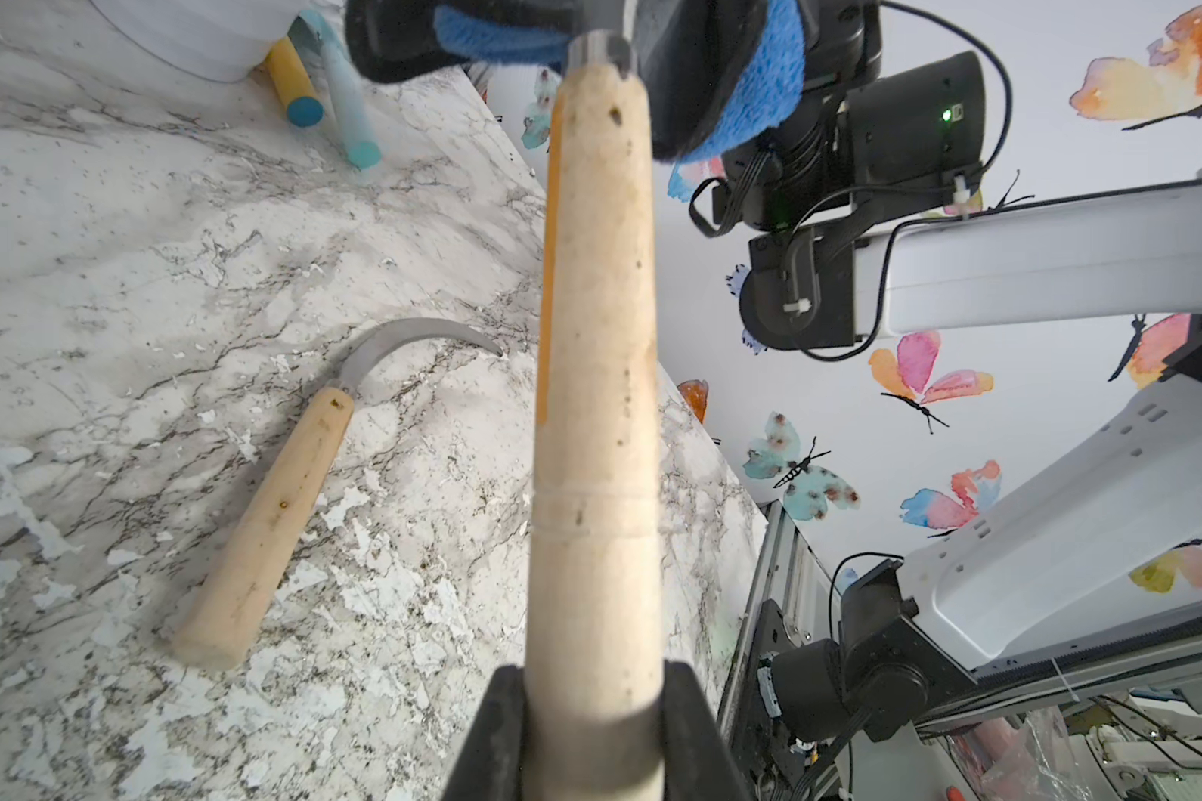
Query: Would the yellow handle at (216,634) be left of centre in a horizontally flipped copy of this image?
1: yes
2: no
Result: 2
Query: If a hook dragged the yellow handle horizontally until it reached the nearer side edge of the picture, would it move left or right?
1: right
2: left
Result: 2
